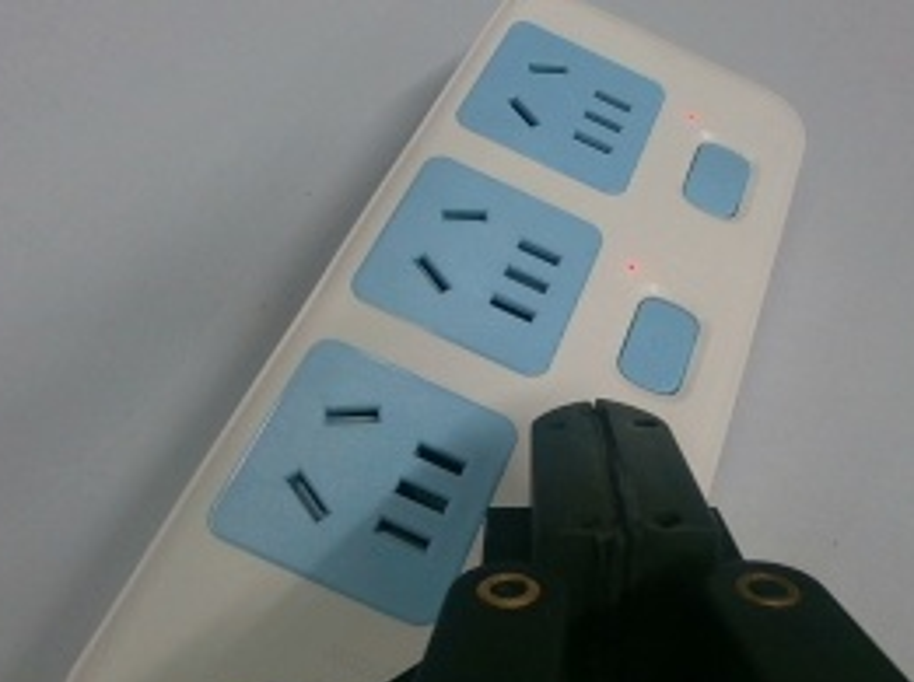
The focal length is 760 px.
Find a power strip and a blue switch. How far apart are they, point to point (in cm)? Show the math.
Power strip: at (544, 281), depth ≈ 12.9 cm
Blue switch: at (716, 183), depth ≈ 14.8 cm
Gap in the image plane ≈ 4.1 cm
Depth gap = 14.8 − 12.9 = 1.9 cm
Total distance = √(gap in the image plane² + depth gap²) = √(4.1² + 1.9²) = 4.5 cm
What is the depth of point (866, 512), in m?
0.16
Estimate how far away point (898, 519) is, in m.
0.16
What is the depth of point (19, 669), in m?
0.12
